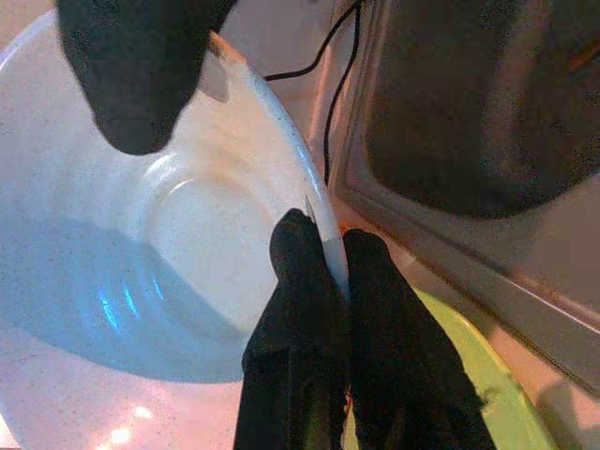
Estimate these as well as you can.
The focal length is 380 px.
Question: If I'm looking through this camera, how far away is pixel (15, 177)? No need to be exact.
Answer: 14 cm

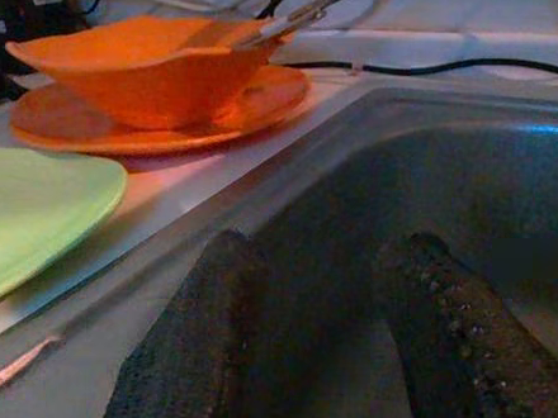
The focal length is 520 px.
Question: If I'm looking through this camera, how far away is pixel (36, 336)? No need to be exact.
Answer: 18 cm

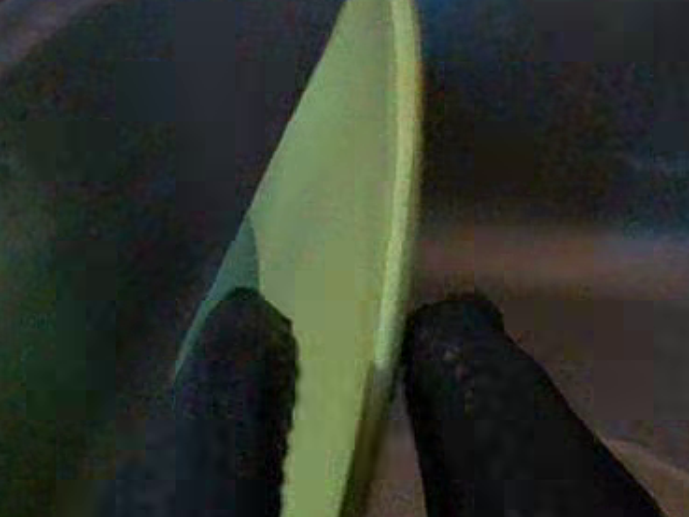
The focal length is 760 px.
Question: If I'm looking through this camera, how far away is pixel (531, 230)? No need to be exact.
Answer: 36 cm

